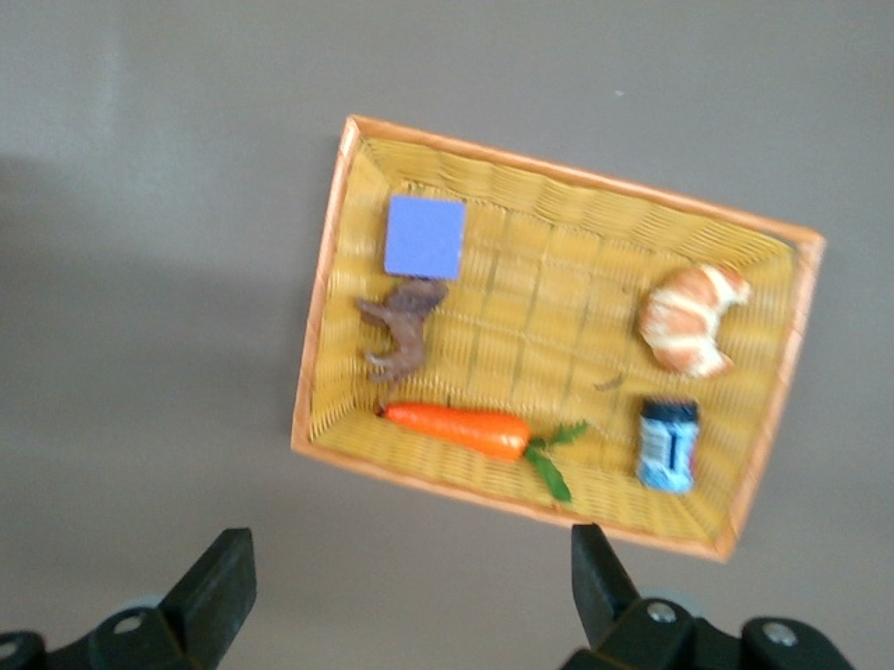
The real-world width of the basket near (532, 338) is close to 40 cm.
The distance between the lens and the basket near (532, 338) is 50 cm.
